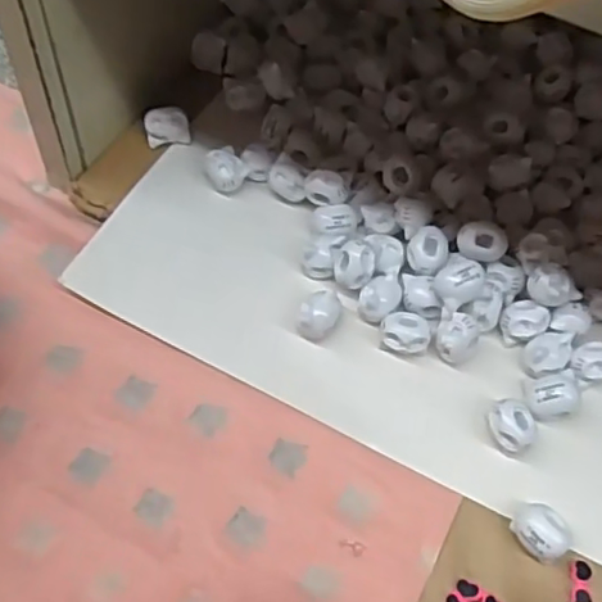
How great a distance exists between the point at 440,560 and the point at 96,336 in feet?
0.673

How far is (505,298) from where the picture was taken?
0.389 metres

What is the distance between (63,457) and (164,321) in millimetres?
85

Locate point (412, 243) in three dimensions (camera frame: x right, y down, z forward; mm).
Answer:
(58, -30, 388)

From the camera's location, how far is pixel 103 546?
338mm

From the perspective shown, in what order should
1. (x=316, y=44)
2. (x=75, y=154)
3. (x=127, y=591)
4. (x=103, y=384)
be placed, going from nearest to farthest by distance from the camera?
(x=127, y=591) < (x=103, y=384) < (x=75, y=154) < (x=316, y=44)

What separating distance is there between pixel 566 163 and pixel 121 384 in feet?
0.947

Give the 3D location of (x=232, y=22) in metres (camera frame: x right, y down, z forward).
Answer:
(-0.044, -0.182, 0.492)

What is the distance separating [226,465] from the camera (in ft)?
1.184

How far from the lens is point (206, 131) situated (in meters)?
0.457

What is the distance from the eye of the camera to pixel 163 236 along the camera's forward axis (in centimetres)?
41.5

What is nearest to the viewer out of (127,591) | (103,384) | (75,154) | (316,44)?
(127,591)

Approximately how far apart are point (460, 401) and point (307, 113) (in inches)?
7.61

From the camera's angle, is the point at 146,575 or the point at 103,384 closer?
the point at 146,575

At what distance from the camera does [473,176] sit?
41.9 cm

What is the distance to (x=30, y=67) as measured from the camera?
36.0 cm

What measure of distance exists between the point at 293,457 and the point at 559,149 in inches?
9.73

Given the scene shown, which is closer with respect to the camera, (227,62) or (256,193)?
(256,193)

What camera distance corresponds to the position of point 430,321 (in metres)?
0.382

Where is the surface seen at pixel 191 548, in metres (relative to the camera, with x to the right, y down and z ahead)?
(-0.050, 0.113, 0.339)

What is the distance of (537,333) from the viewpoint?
381 mm

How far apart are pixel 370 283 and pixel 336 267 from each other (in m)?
0.019

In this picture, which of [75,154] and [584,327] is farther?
[75,154]
